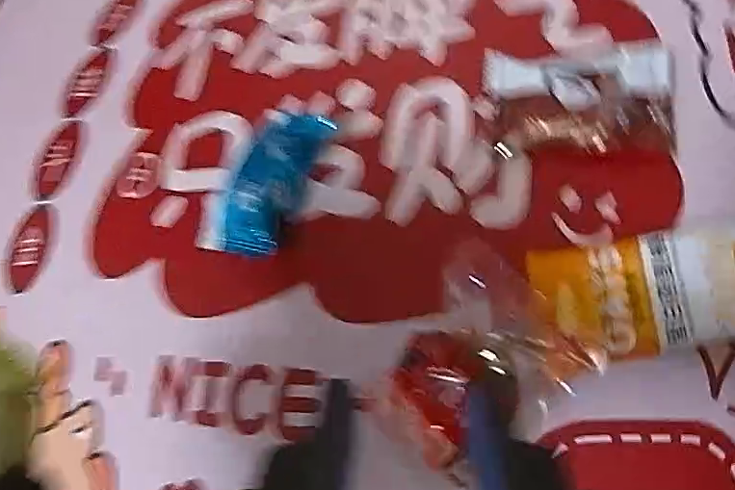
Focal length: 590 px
width (the blue packet located at x=269, y=183) ... 41 mm.
estimated depth of the red candy ... 186 mm.
farther from lens, the blue packet located at x=269, y=183 or the orange-white packet located at x=693, y=289 ... The blue packet.
the blue packet located at x=269, y=183 size along longest axis ... 78 mm.
the red candy located at x=437, y=414–the orange-white packet located at x=693, y=289 distance ... 100 mm.
